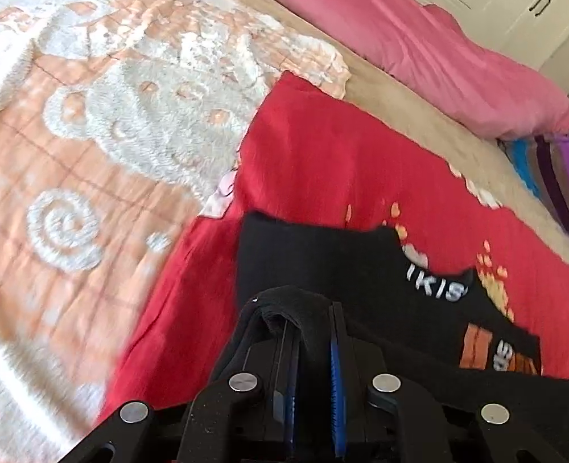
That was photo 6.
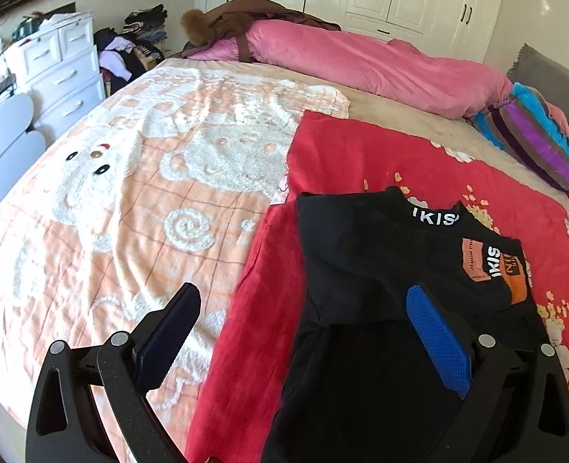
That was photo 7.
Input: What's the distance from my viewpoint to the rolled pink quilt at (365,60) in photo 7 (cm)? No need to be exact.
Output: It's 63 centimetres away.
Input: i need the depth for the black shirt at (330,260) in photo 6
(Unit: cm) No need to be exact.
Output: Approximately 27 centimetres.
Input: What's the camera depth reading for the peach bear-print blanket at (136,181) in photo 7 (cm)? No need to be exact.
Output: Estimated at 34 centimetres.
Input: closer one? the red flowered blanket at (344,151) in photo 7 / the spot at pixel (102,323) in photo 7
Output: The spot at pixel (102,323) in photo 7.
